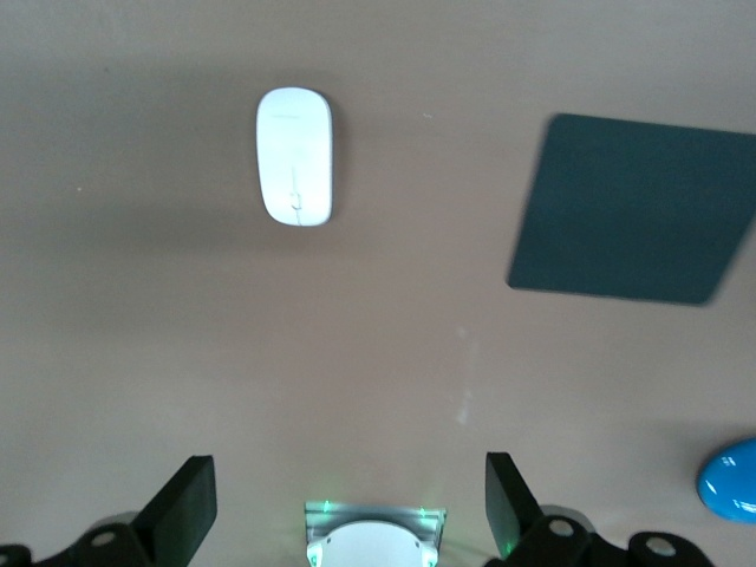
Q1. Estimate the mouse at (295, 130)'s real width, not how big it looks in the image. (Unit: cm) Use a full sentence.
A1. A grasp on the mouse at (295, 130) requires a jaw opening of about 5.9 centimetres.

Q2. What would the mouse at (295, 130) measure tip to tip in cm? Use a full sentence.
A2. The overall length of the mouse at (295, 130) works out to 11.3 centimetres.

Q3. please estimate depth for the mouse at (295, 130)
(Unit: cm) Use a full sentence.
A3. In camera coordinates, the mouse at (295, 130) has a depth of 35.9 centimetres.

